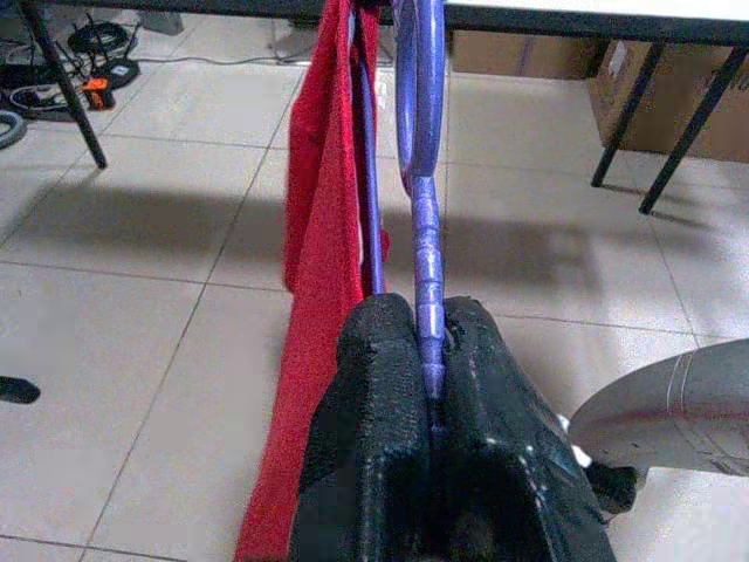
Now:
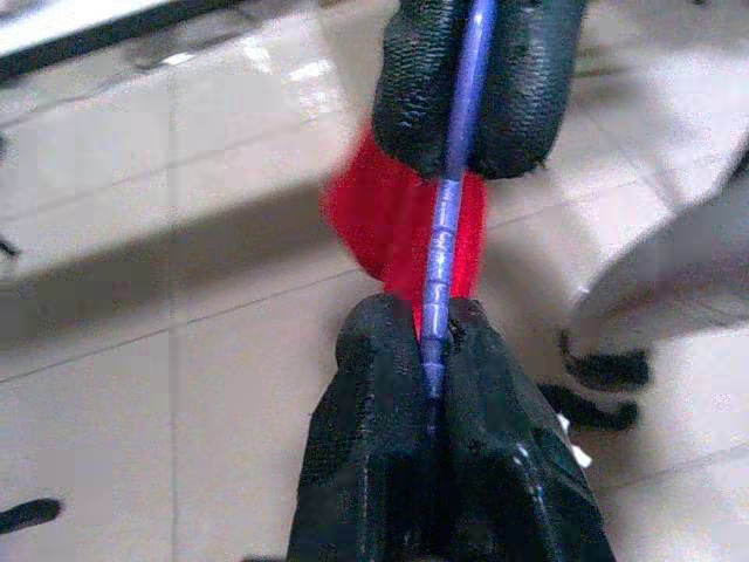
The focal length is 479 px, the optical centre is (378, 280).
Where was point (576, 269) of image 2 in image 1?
[596, 390]
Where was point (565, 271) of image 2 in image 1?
[585, 387]
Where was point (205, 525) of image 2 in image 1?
[152, 473]
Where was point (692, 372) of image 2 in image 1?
[676, 539]
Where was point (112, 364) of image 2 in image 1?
[138, 292]
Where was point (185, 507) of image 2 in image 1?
[142, 448]
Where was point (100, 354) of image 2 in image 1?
[132, 278]
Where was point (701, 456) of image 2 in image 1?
out of view
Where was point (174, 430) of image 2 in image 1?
[165, 374]
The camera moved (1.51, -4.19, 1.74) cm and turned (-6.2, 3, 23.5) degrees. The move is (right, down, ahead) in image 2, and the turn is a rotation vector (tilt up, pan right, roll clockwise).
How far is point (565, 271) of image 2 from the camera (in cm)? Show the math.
Same point in image 1: (585, 387)
Lens distortion: small
Corrected for the turn = (585, 387) rotated by (6.2, -3, -23.5) degrees = (569, 250)
Disparity in y = 250 − 271 = -21 px
Pixels from centre = 250 − 280 = -30 px
Depth = (focal length × move down − pixels from centre × move ahead) / disparity = (479 × (-4.19) − (-30) × 1.74) / (-21) = (-2007.01 − (-52.2)) / (-21) = -1954.81 / (-21) = 93.1 cm
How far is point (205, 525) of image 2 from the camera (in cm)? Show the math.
Same point in image 1: (152, 473)
Lens distortion: small
Corrected for the turn = (152, 473) rotated by (6.2, -3, -23.5) degrees = (217, 496)
Disparity in y = 496 − 525 = -29 px
Pixels from centre = 496 − 280 = 216 px
Depth = (focal length × move down − pixels from centre × move ahead) / disparity = (479 × (-4.19) − 216 × 1.74) / (-29) = (-2007.01 − 375.84) / (-29) = -2382.85 / (-29) = 82.2 cm
